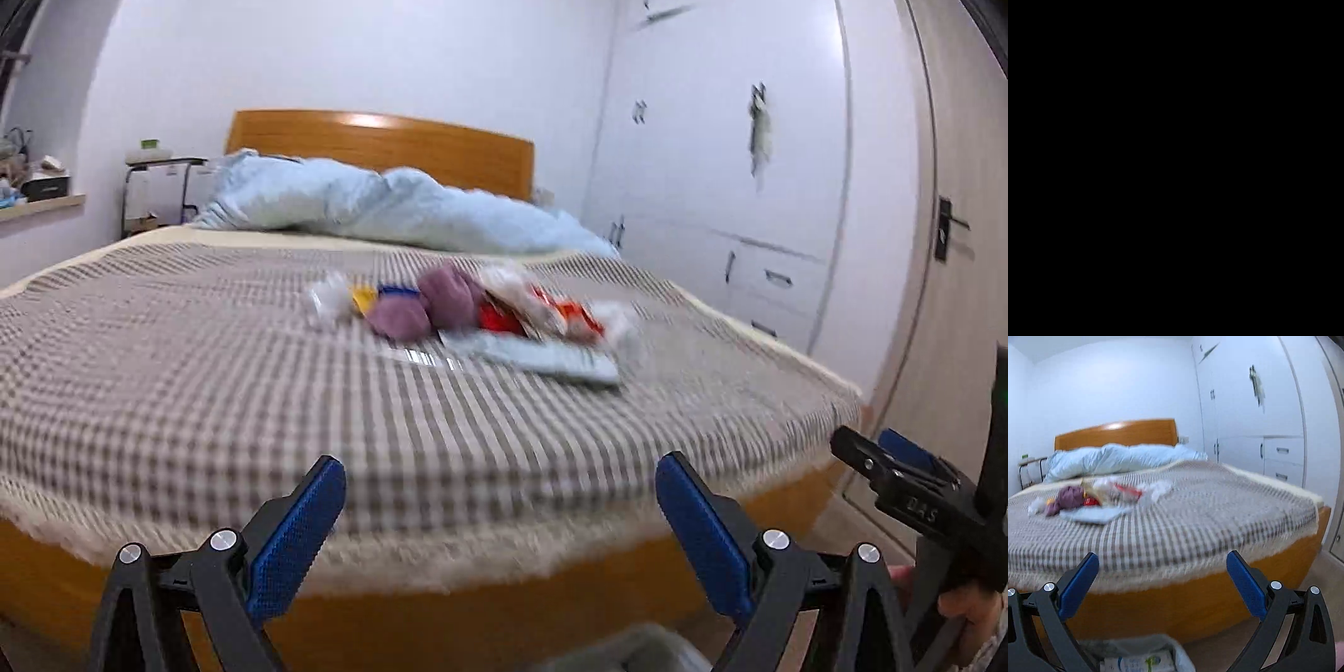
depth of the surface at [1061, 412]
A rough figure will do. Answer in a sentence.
I'd say 5 ft.

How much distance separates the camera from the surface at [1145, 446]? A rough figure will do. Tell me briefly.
About 4 ft from the camera.

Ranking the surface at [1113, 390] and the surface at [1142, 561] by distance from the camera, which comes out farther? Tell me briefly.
Looks like the surface at [1113, 390].

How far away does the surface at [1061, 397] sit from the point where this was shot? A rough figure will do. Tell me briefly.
Close to 5 ft.

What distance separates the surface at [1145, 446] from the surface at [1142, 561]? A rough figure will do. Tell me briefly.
Straight line: 3 ft.

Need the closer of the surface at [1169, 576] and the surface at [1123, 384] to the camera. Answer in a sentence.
The surface at [1169, 576] sits closer.

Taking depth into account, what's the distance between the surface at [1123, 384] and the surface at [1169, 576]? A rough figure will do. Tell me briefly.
Just about 8 ft.

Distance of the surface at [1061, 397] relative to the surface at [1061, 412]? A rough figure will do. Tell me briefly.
Close to 1 ft.

